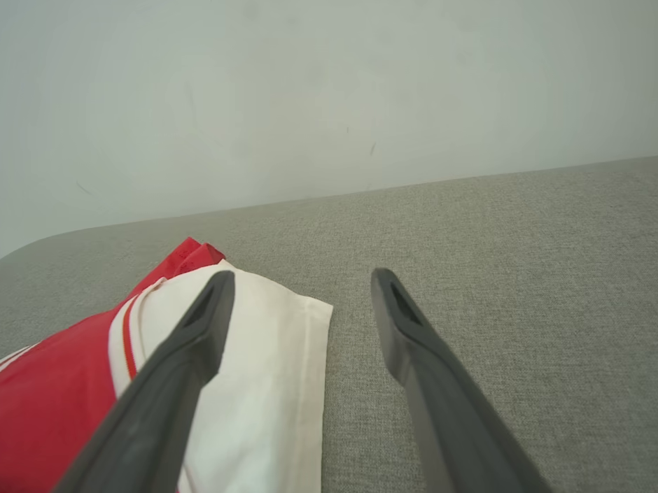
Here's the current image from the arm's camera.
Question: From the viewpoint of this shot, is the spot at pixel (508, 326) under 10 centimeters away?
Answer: No

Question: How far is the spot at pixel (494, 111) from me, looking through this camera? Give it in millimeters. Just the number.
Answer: 434

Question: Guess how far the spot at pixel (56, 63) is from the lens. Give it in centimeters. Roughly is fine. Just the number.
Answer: 49

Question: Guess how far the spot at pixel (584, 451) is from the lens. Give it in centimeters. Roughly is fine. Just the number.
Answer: 13

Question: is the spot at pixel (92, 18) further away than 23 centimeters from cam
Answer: Yes

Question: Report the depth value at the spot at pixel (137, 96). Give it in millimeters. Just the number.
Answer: 500

